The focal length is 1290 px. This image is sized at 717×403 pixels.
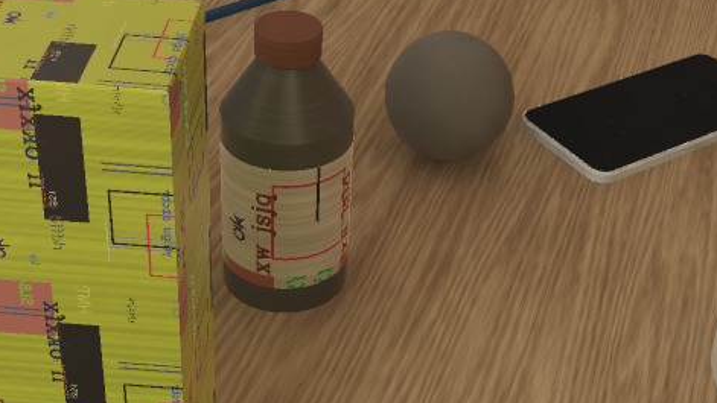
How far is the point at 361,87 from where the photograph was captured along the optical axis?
0.794m

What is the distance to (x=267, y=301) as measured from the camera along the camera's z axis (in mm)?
620

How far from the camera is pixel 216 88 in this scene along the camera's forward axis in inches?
30.92

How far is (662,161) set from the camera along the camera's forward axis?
737 millimetres

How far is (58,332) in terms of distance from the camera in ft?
1.410

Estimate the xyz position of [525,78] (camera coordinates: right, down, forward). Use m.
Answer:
(0.106, -0.078, 0.812)

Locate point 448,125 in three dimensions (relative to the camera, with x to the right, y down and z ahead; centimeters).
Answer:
(4.8, -4.1, 68.9)

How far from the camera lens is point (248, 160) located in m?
0.576

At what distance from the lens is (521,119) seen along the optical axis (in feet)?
2.501

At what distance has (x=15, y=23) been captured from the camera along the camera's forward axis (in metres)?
0.400

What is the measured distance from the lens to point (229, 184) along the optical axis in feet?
1.951
